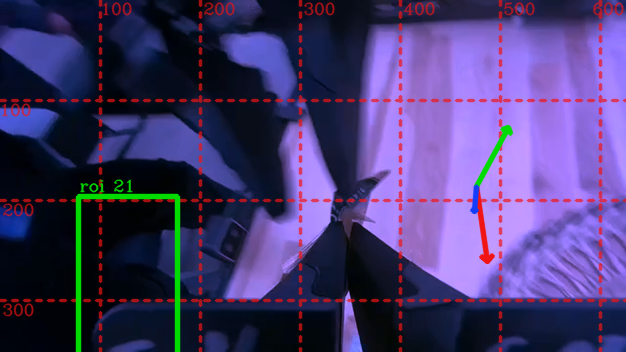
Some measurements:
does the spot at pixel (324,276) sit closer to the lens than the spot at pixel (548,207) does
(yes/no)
Yes
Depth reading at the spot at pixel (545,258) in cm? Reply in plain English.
Estimated at 30.5 centimeters.
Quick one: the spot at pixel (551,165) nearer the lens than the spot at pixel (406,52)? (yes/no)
Yes
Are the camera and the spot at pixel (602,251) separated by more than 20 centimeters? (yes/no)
Yes
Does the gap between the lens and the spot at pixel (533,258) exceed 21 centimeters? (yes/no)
Yes
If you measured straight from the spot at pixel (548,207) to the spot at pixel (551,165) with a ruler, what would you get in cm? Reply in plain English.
~5.4 centimeters
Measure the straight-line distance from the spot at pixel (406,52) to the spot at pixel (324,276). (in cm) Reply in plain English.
50.5 centimeters or so.
